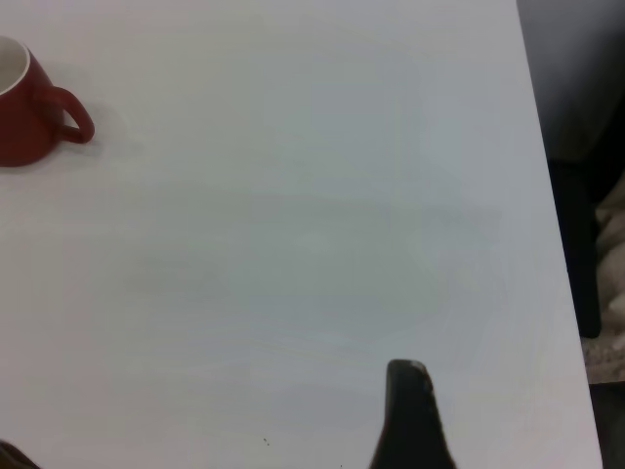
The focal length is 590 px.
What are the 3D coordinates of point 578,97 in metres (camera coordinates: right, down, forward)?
(0.484, -0.254, 1.069)

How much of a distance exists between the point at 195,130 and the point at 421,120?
0.733 feet

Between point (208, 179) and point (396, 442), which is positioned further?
point (208, 179)

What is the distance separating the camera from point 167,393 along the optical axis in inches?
18.00

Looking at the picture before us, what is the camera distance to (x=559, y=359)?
48.8 cm

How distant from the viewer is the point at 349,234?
531 millimetres

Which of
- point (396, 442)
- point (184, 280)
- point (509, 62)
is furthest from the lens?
point (509, 62)

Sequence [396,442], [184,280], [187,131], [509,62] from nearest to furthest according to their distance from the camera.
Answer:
[396,442]
[184,280]
[187,131]
[509,62]

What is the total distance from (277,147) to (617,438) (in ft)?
2.04

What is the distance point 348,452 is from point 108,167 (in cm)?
32.7

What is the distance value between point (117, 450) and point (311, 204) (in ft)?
0.84

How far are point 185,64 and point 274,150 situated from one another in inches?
5.50

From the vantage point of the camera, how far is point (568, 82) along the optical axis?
1.04 m

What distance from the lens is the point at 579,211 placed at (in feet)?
3.04

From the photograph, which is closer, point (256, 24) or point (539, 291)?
point (539, 291)

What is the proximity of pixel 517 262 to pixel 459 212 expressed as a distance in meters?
0.07

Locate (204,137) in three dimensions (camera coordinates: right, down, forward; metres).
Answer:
(-0.099, -0.098, 0.572)

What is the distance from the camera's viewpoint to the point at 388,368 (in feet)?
1.55

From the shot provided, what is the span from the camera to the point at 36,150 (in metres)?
0.53

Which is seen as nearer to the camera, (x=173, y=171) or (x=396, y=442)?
(x=396, y=442)

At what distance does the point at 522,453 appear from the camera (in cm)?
45.1

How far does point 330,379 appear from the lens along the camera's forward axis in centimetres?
46.9

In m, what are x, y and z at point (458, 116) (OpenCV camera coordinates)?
(0.153, -0.124, 0.602)
